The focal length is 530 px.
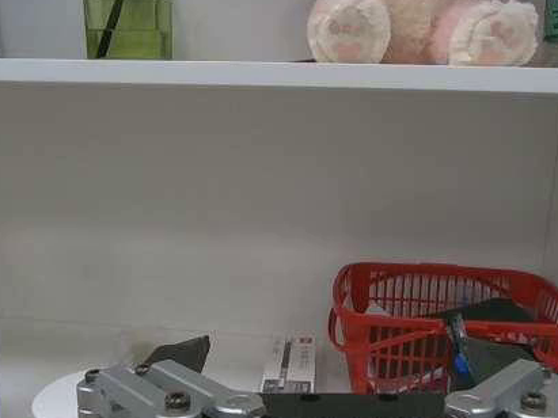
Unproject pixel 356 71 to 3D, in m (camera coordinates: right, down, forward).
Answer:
(0.060, -0.105, 0.407)

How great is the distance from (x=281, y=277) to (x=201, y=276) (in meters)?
0.109

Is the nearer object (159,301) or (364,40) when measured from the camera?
(364,40)

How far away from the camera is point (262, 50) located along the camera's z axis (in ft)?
2.123

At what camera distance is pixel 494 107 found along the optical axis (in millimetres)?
619

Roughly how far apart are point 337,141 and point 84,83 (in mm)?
313

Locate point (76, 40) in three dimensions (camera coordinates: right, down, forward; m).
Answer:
(-0.251, -0.210, 0.682)

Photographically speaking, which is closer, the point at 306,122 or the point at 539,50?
the point at 539,50

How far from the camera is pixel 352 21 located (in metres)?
0.423

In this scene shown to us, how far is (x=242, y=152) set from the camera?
0.678 m

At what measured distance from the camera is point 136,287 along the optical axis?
2.426 feet

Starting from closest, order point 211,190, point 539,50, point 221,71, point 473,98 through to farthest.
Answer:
point 221,71 < point 539,50 < point 473,98 < point 211,190

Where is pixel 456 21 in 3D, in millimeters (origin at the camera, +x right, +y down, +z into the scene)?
(151, -159, 445)

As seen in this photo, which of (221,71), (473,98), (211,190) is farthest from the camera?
(211,190)

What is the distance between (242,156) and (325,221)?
13.3 centimetres

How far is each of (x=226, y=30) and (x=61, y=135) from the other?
25.9 cm

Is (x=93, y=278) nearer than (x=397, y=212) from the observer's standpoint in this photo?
No

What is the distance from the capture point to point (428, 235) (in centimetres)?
66.0

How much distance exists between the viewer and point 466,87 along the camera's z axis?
395 millimetres

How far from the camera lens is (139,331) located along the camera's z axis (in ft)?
2.384

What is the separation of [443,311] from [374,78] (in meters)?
0.367

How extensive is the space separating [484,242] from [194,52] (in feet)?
1.404

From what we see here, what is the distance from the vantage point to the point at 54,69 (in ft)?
1.448
